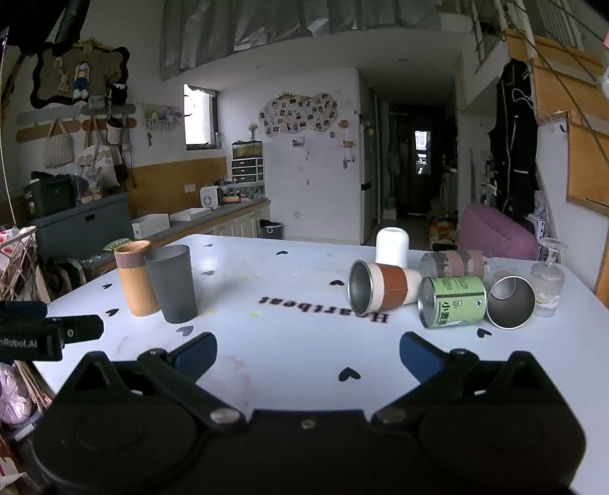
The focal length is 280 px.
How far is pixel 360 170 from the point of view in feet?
8.664

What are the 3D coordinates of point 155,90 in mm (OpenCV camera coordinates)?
(-1404, -1570, 1918)

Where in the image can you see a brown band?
(455, 264)

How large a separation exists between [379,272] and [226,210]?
227.0 cm

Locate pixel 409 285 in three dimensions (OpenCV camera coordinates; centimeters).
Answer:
(14.1, 3.0, 38.7)

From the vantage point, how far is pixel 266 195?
3.057 m

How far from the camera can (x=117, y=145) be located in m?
1.692

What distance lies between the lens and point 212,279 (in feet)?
1.778

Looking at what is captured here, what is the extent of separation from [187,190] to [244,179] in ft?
2.115

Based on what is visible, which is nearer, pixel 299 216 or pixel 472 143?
pixel 472 143

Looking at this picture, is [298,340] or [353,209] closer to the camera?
[298,340]

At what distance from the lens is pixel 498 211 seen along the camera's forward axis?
1019 millimetres

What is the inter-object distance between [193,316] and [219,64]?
2.439 metres

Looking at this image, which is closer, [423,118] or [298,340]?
[298,340]

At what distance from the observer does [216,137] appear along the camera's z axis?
293.0 centimetres

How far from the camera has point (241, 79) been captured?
2.470 metres

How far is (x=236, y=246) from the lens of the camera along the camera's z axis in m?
0.751

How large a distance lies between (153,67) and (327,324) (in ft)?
9.084
